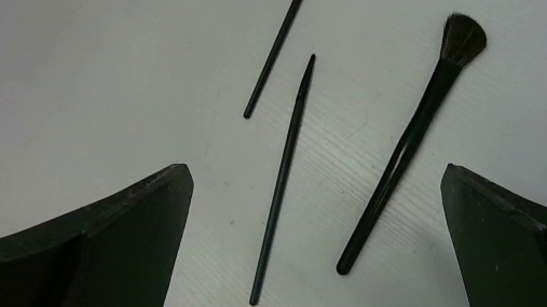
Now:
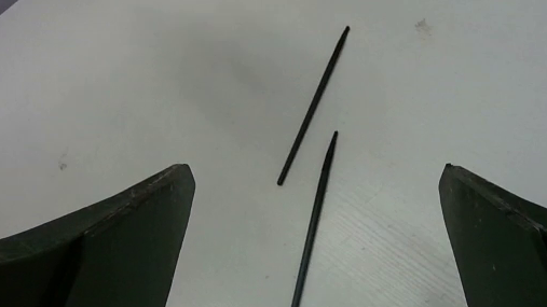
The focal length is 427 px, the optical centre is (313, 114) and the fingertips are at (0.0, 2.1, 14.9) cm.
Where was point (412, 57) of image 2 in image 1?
out of view
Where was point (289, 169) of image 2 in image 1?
[258, 99]
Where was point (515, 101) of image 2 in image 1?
[526, 21]
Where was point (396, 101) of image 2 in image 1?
[385, 19]
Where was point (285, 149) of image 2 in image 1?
[253, 75]
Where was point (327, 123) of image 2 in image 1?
[303, 44]
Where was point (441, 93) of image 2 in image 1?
[439, 10]
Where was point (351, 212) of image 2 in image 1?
[329, 150]
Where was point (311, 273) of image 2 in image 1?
[282, 220]
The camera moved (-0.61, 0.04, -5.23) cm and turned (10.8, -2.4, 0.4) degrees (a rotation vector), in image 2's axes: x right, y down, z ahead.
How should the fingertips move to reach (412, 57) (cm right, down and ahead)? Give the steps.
In image 1: out of view, so can't triangulate
Depth by eye ~ 36.3 cm
Right of the camera = (x - centre x) * depth / focal length = (412 - 313) * 36.3 / 427 = 8.4 cm
Down from the camera = (y - centre y) * depth / focal length = (57 - 114) * 36.3 / 427 = -4.8 cm
From the fingertips = (right, down, depth) - fingertips = (8.4, -4.8, 36.3) - (0.0, 2.1, 14.9) = (8.4, -6.9, 21.4) cm
If I closed now, would that point be between the fingertips? no
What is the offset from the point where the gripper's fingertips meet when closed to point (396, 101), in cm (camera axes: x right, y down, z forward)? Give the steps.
In image 1: (385, 19)
Lens distortion: small
With the camera's turn undone = (385, 19) rotated by (-10.8, 2.4, -0.4) degrees = (401, 100)
Disparity in x = 401 - 396 = 5 px, too small to triangulate
Depth by eye ~ 34.5 cm
Right of the camera = (x - centre x) * depth / focal length = (396 - 313) * 34.5 / 427 = 6.7 cm
Down from the camera = (y - centre y) * depth / focal length = (101 - 114) * 34.5 / 427 = -1.1 cm
From the fingertips = (right, down, depth) - fingertips = (6.7, -1.1, 34.5) - (0.0, 2.1, 14.9) = (6.7, -3.2, 19.6) cm
If I closed now, would that point be between the fingertips? no
